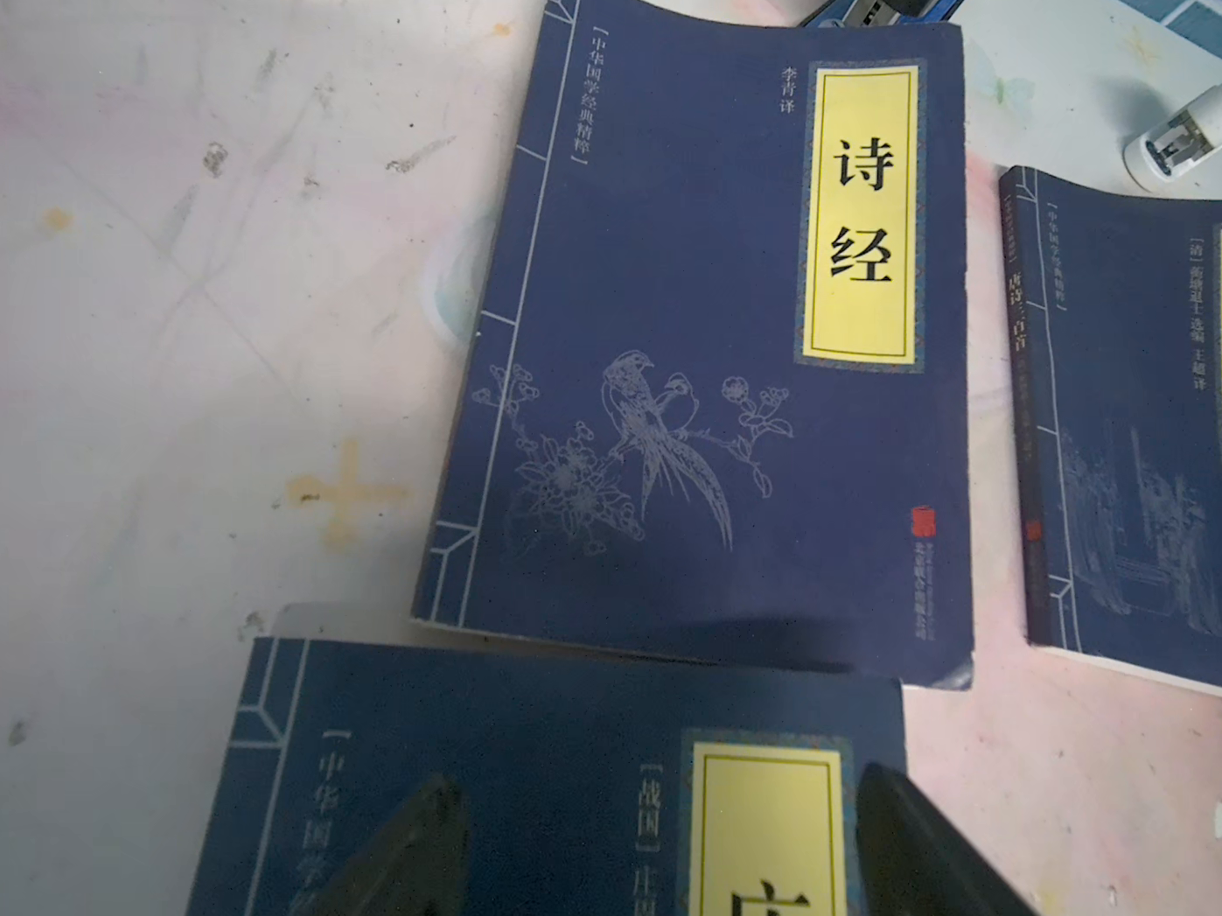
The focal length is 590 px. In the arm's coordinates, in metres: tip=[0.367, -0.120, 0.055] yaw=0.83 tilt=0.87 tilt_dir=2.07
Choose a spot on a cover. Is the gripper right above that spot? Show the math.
Cover: at (707, 473)
Where the gripper would land: (617, 759)
Gap right in the image ~ 0.023 m
Gap up in the image ~ 0.059 m
Image right, in the arm's axes = (cos(yaw), sin(yaw)) = (cos(0.83), sin(0.83)) = (0.675, 0.738)
Image up, in the arm's axes = (-sin(yaw), cos(yaw)) = (-0.738, 0.675)
Move = gap right * image right + gap up * image up = 0.023 * (0.675, 0.738) + 0.059 * (-0.738, 0.675) = (-0.028, 0.057) m
New position = tip + move = (0.367, -0.120) + (-0.028, 0.057) = (0.339, -0.063) m
Length of the move = sqrt((-0.028)**2 + 0.057**2) = 0.064 m
Lined up (within 0.02 m)? 0.064 >= 0.02, so no
